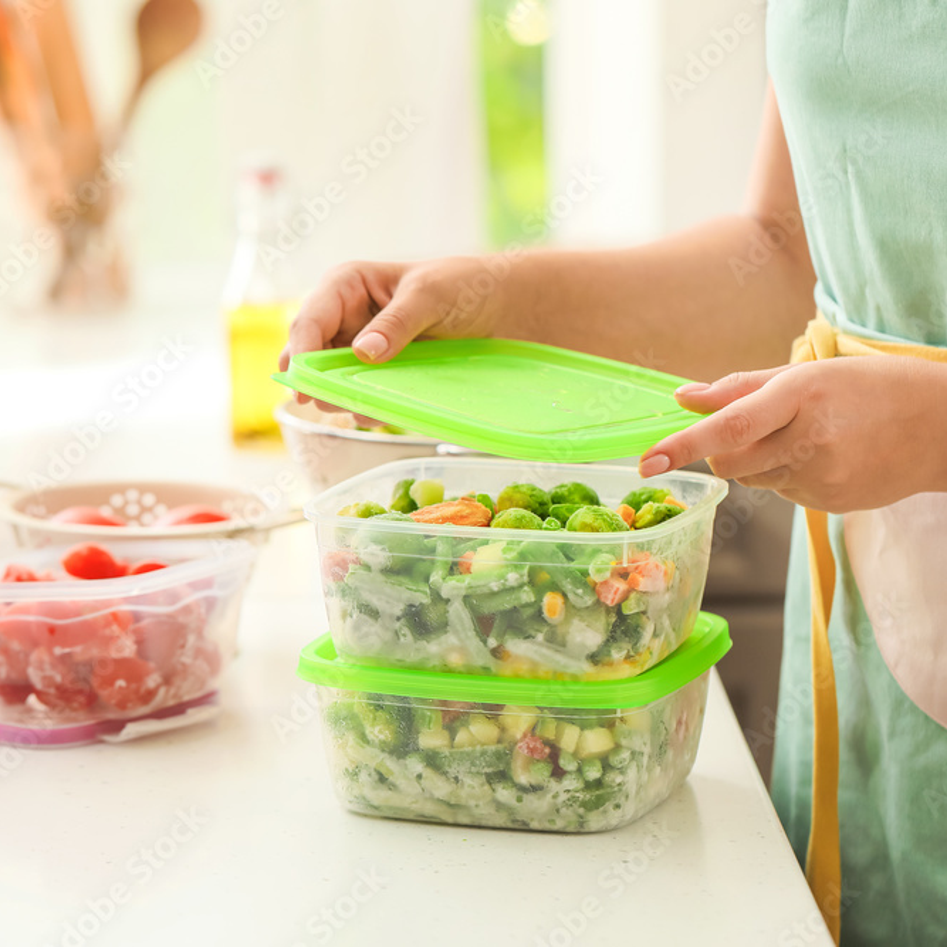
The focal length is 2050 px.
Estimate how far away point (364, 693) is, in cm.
98.7
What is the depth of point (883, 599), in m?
1.11
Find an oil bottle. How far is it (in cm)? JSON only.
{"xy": [256, 303], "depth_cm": 177.9}
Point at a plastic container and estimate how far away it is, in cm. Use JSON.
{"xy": [511, 739], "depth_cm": 97.5}
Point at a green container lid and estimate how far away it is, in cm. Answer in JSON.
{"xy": [504, 395], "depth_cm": 102.0}
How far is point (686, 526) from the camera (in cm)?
98.6
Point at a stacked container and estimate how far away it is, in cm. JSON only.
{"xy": [513, 649], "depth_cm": 96.5}
